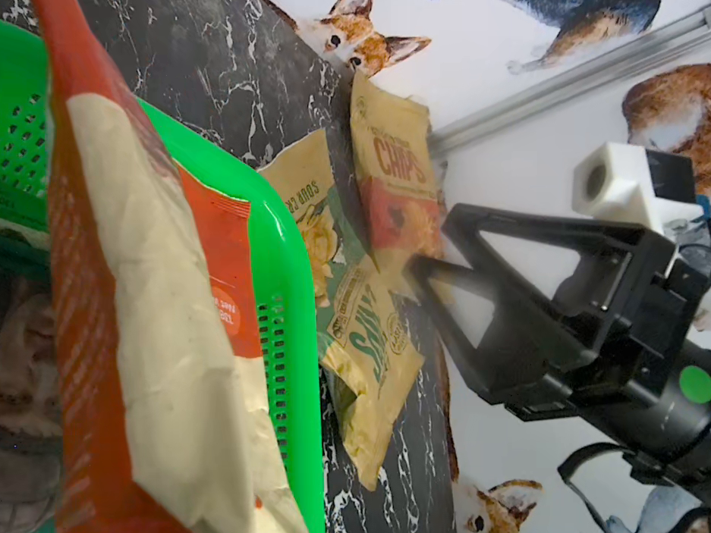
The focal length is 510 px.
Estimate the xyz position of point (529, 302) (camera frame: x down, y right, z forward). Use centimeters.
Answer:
(1.6, 7.7, 25.8)

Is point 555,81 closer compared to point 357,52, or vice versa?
point 357,52

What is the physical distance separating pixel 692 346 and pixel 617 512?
45.5 centimetres

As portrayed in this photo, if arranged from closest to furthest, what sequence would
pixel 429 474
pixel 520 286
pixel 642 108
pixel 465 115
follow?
pixel 520 286, pixel 429 474, pixel 642 108, pixel 465 115

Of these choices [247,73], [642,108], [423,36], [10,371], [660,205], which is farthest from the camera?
[642,108]

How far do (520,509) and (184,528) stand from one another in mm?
697

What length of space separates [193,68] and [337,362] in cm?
27.7

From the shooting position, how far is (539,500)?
26.89 inches

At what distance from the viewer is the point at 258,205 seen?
332 millimetres

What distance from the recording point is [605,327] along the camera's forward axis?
0.796 ft

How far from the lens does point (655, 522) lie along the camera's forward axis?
0.620 m

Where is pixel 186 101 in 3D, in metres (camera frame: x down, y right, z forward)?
(-0.134, -0.149, 0.426)

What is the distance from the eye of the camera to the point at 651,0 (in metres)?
0.699

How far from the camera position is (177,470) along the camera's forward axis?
82mm

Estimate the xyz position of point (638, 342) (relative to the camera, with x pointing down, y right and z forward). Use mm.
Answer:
(31, 116, 245)

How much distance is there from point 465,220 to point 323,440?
0.288 metres

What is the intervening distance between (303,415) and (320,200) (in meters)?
0.269

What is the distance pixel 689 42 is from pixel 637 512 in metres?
0.529

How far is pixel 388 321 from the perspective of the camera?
592 millimetres

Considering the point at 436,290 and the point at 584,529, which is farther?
the point at 584,529

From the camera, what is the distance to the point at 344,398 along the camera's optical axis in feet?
1.533

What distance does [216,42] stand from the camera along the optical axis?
19.07 inches

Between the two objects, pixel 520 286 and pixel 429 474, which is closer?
pixel 520 286
